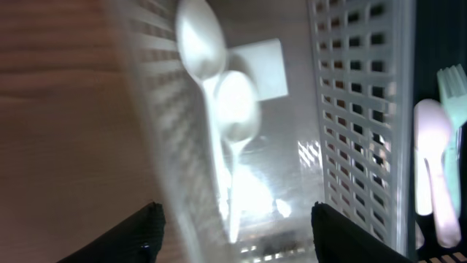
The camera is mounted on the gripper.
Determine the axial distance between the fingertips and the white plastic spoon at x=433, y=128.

11.2 centimeters

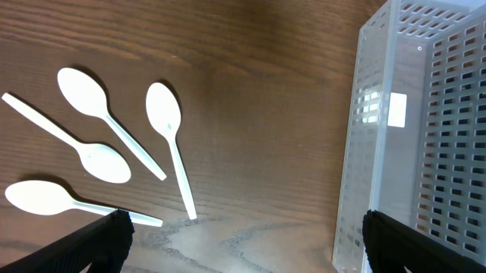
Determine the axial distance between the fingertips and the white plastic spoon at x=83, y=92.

20.9 centimeters

